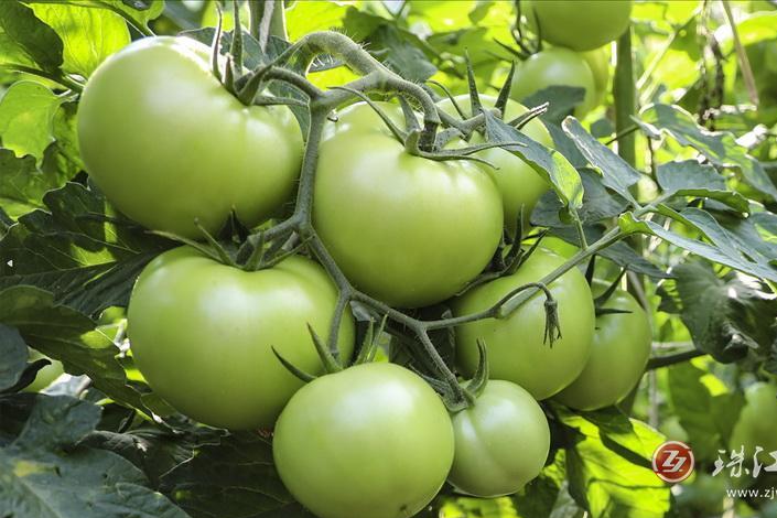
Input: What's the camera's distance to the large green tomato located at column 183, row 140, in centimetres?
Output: 46.1 centimetres.
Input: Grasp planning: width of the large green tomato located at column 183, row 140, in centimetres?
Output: 7.7 centimetres.
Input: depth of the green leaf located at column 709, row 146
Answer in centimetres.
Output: 67.1 centimetres.
